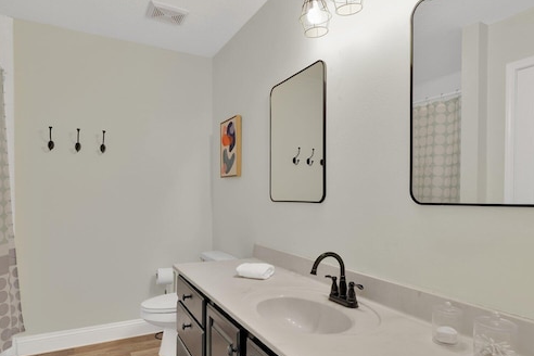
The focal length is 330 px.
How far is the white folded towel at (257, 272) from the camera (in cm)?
166.8
